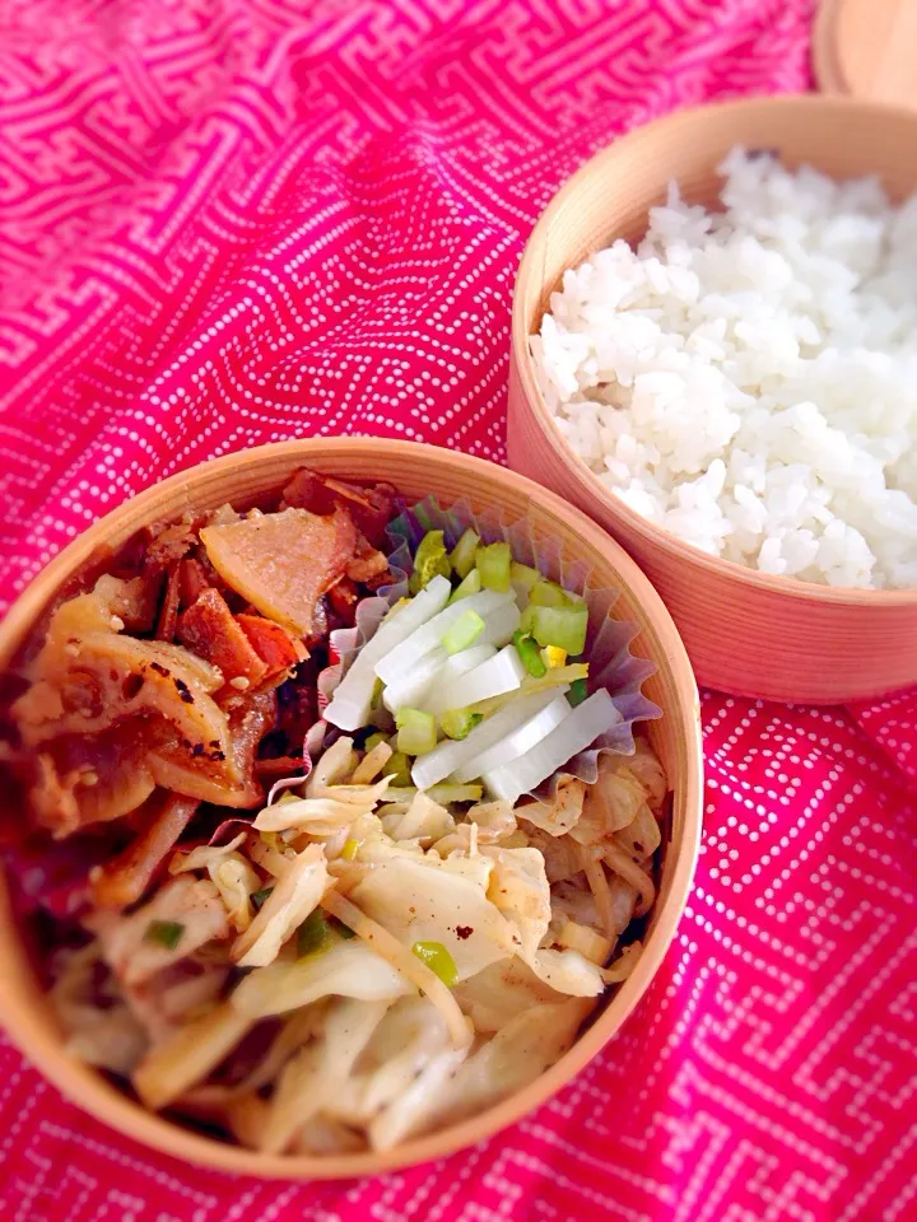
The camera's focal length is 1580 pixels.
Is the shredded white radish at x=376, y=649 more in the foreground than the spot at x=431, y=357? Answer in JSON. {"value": true}
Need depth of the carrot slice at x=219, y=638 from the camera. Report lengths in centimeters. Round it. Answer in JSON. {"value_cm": 25}
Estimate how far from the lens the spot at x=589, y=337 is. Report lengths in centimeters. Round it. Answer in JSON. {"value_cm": 30}
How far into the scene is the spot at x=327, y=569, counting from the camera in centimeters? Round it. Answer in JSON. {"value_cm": 27}
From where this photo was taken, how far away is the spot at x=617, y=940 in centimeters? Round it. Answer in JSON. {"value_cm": 25}
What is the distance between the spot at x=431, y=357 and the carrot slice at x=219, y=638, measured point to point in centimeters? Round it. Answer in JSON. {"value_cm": 10}
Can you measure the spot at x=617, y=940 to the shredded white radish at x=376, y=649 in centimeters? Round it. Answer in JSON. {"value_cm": 6}
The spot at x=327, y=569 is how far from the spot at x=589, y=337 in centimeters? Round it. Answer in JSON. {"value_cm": 7}
